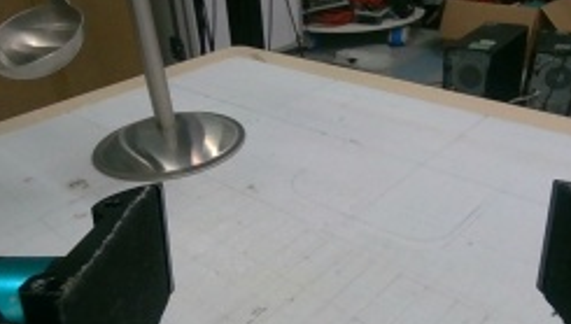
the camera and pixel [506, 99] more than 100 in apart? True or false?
false
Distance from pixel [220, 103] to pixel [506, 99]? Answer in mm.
around 1560 mm
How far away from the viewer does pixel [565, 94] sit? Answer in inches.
around 65.9 in
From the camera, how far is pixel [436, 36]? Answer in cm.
around 335.8 cm
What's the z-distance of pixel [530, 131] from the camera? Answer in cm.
around 47.8 cm
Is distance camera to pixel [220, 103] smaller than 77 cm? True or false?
true
